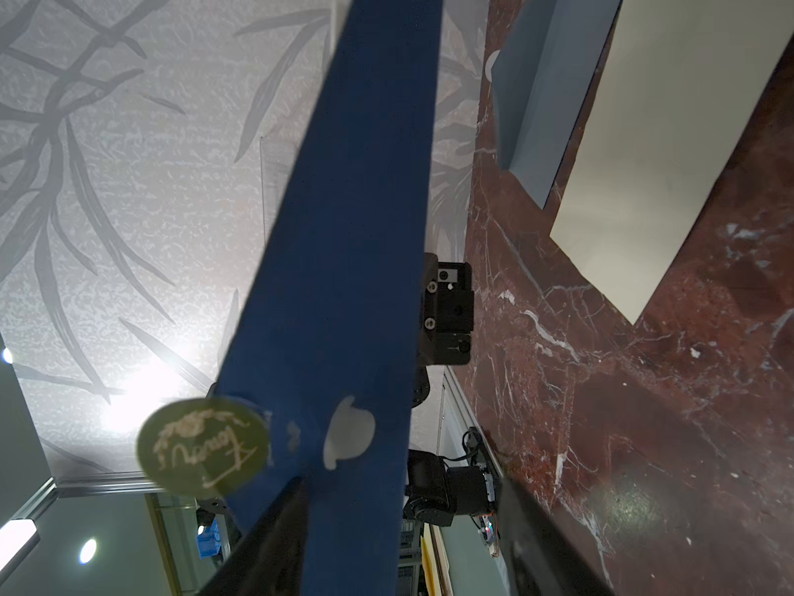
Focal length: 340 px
Is the round green sticker inside 90 mm of the manipulator's finger tips? True or false?
=> true
Q: how far are the fingertips from the paper at x=694, y=52? No need to be exact.
=> 294 mm
